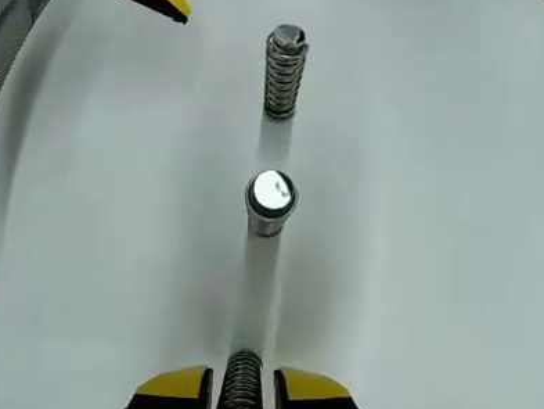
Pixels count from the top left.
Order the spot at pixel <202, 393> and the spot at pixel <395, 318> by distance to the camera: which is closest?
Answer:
The spot at pixel <202, 393>
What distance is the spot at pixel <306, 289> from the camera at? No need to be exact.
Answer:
13 cm
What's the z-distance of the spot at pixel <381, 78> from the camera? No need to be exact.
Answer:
16 cm
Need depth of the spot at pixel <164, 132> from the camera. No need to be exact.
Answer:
14 cm
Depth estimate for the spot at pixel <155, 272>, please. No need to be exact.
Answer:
13 cm
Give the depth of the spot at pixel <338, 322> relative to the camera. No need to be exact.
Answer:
13 cm
